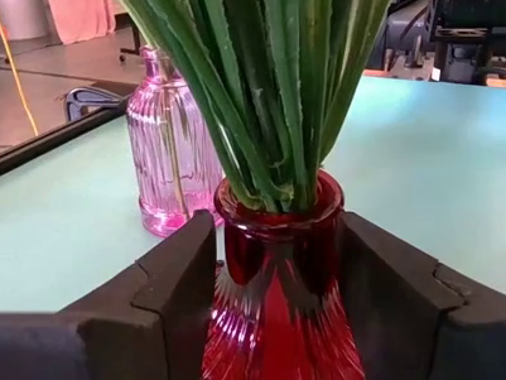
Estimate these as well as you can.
With respect to the fingers, the pink vase at [178, 169] is located on the left.
Depth-wise, along the approach, the pink vase at [178, 169] lies in front of the fingers by 0.146 metres.
The red vase at [279, 331] sits 0.026 metres from the gripper's fingertips.
